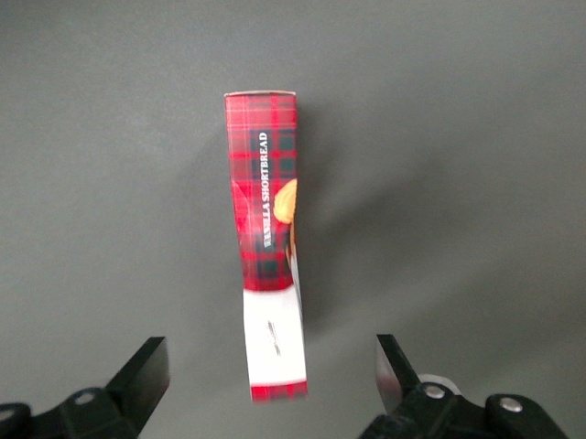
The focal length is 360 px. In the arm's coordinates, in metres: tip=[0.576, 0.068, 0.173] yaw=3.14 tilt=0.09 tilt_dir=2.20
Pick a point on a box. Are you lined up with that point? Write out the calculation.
Box: pixel (265, 248)
Where the gripper would land: (270, 284)
Offset right in the picture: about -0.002 m
Offset up in the picture: about 0.024 m
Picture right, in the arm's axes = (cos(yaw), sin(yaw)) = (cos(3.14), sin(3.14)) = (-1.000, 0.002)
Picture up, in the arm's axes = (-sin(yaw), cos(yaw)) = (-0.002, -1.000)
Move = offset right * picture right + offset up * picture up = -0.002 * (-1.000, 0.002) + 0.024 * (-0.002, -1.000) = (0.002, -0.024) m
Goal = tip + move = (0.576, 0.068) + (0.002, -0.024) = (0.578, 0.044) m
Distance to move = sqrt(0.002^2 + (-0.024)^2) = 0.024 m
Lined up (within 0.02 m)? 0.024 >= 0.02, so no
